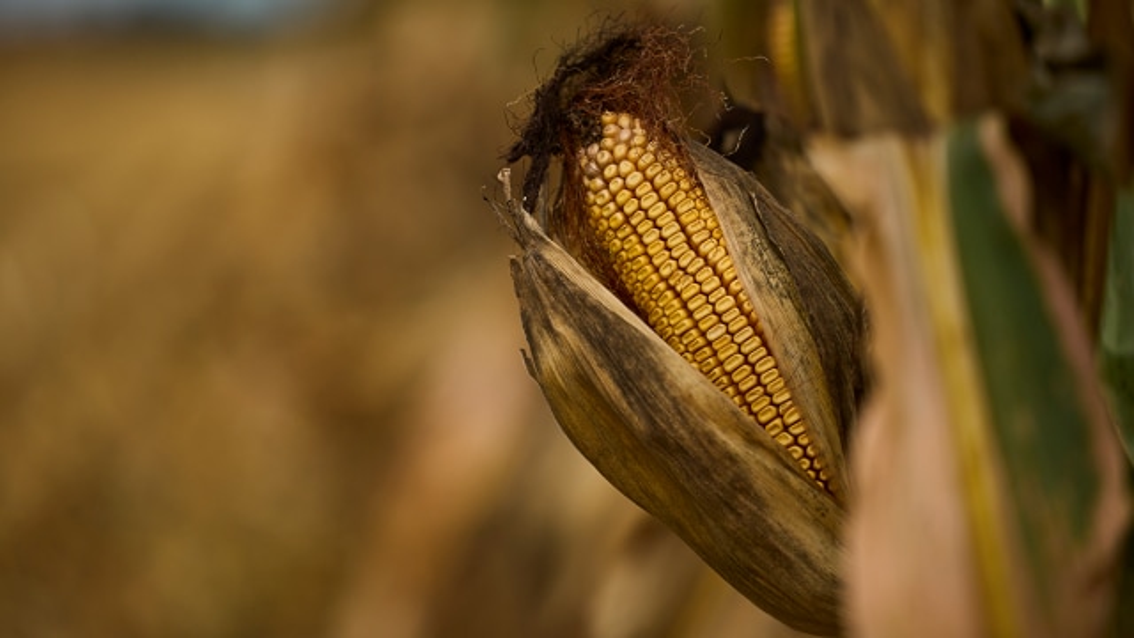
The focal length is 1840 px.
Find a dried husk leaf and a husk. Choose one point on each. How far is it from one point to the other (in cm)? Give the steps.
Dried husk leaf: pixel (794, 303), depth ≈ 64.9 cm
Husk: pixel (700, 420), depth ≈ 62.6 cm
Gap in the image plane ≈ 5.3 cm
Depth gap = 64.9 - 62.6 = 2.3 cm
Distance = √(gap in the image plane² + depth gap²) = √(5.3² + 2.3²) = 5.8 cm
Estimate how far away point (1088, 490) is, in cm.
54.1
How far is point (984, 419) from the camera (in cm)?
55.1
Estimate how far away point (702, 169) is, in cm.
65.5
